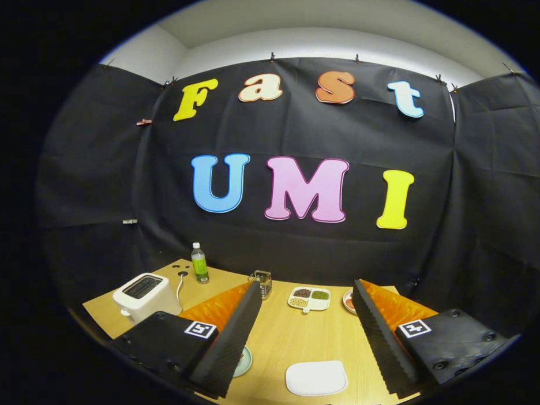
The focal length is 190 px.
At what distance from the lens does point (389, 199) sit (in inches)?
28.05

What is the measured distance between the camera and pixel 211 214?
0.933 meters

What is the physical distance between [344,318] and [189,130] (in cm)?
124.6

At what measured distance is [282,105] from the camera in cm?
80.9

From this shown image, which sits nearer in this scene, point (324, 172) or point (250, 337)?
point (250, 337)

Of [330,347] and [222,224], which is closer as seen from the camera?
[330,347]

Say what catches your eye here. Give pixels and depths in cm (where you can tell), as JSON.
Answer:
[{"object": "white plate", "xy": [316, 378]}, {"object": "wooden table", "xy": [294, 339], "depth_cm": 40.4}, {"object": "divided tray", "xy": [309, 298], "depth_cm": 61.0}]

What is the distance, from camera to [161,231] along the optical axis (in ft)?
3.432

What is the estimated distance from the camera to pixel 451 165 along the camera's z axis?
0.614m

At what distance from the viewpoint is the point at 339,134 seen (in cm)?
75.3

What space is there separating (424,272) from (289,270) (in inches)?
28.85

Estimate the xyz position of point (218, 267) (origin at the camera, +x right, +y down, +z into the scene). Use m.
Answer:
(-0.292, 0.392, 0.948)

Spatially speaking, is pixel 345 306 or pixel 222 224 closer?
pixel 345 306

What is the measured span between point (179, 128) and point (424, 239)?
4.997ft

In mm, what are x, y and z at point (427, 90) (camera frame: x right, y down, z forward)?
(845, -783, 606)

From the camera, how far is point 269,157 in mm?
835

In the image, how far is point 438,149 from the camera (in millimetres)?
631

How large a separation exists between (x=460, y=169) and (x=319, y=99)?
0.845 m
